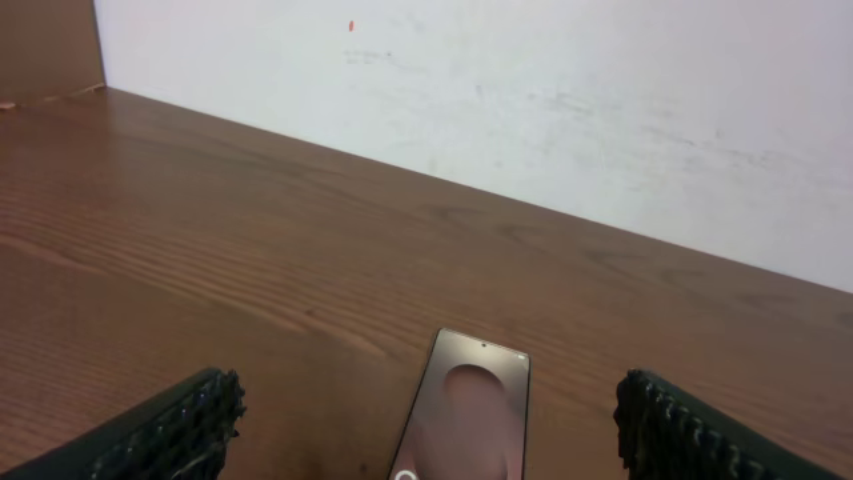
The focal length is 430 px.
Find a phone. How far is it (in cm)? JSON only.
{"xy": [463, 438], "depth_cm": 27.3}
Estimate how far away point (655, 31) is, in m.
0.499
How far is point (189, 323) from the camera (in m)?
0.305
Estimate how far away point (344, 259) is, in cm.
40.9
